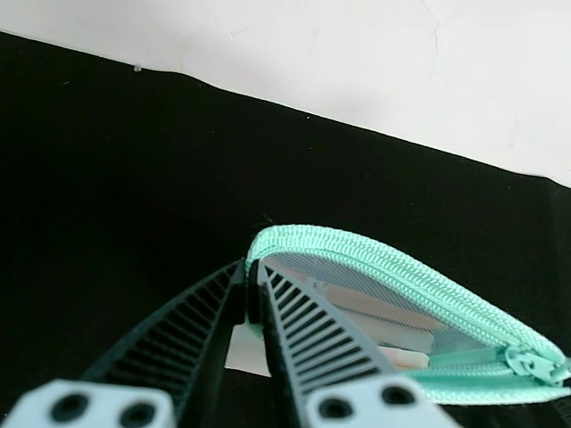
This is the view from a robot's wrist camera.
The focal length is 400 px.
How far back from the lens is the surface at [461, 86]?
307 mm.
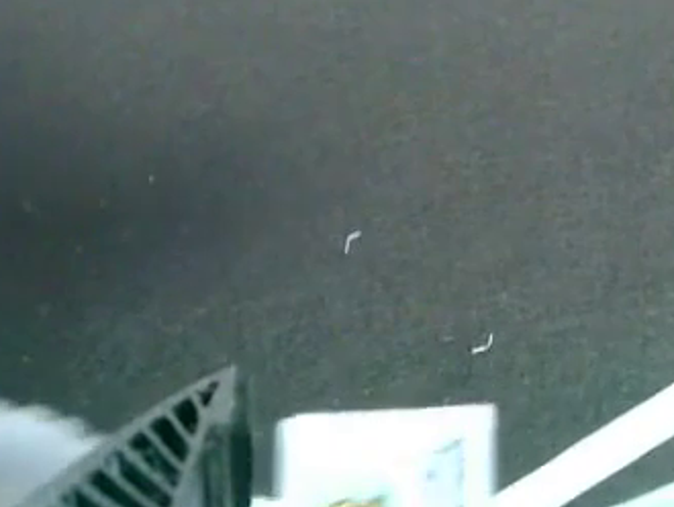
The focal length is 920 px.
How far back from the lens is the surface at [442, 397]?
308 mm.
